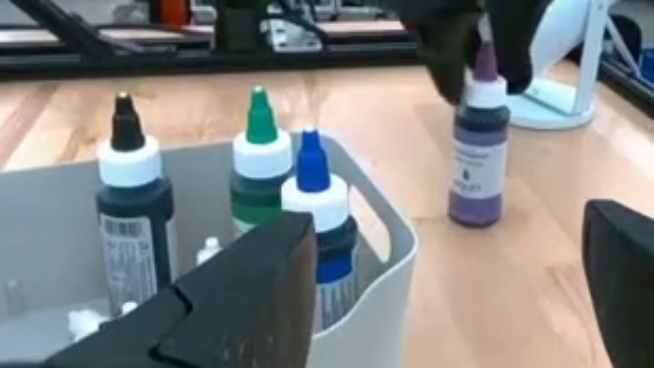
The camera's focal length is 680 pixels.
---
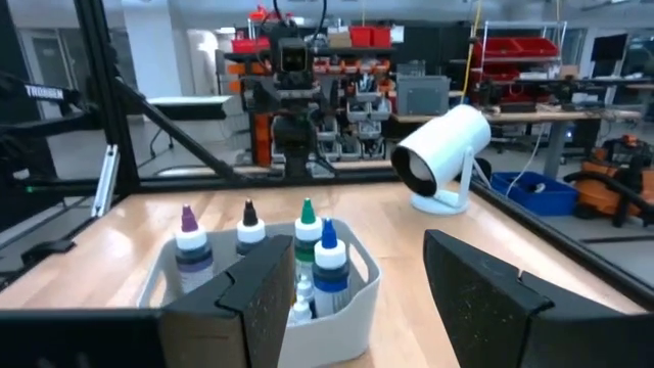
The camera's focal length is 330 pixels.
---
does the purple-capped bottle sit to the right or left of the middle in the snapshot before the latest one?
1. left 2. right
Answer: 2
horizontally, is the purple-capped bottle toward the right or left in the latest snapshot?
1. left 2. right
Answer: 1
